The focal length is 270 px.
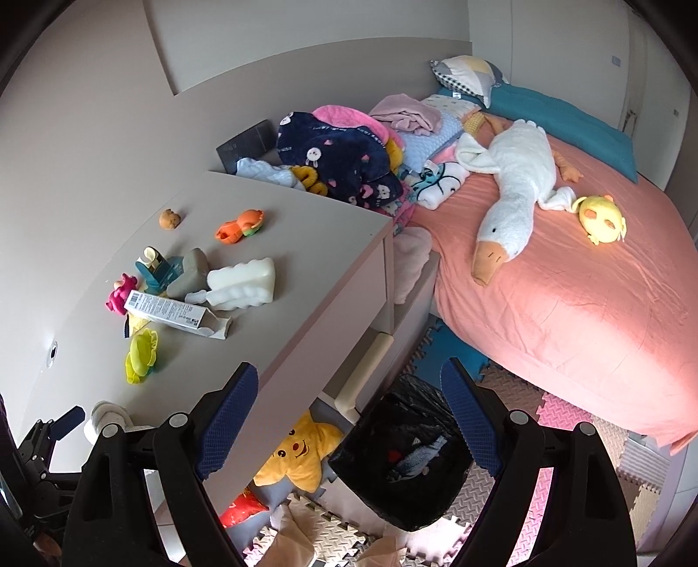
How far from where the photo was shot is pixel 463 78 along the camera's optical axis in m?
1.07

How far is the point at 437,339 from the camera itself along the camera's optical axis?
39.61 inches

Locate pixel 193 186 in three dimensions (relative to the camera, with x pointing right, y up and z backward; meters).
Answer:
(-0.352, 0.241, -0.497)

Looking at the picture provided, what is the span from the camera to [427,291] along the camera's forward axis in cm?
73.1

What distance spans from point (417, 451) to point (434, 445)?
0.06 m

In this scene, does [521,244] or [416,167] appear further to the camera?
[416,167]

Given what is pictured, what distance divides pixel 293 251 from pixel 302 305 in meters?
0.08

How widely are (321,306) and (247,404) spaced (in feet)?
0.60

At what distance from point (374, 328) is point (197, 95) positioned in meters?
0.68

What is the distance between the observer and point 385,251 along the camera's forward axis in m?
0.36

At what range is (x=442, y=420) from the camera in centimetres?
75.7

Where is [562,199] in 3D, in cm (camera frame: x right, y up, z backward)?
(72.8, 32.1, -65.7)

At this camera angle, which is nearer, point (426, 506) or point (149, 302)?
point (149, 302)

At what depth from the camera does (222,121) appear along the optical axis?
49.9 centimetres

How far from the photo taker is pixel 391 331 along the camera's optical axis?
580mm

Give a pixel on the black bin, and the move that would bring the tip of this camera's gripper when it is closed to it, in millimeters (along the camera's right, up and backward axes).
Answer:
(405, 457), offset (180, -492, -603)

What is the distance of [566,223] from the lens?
0.65 metres
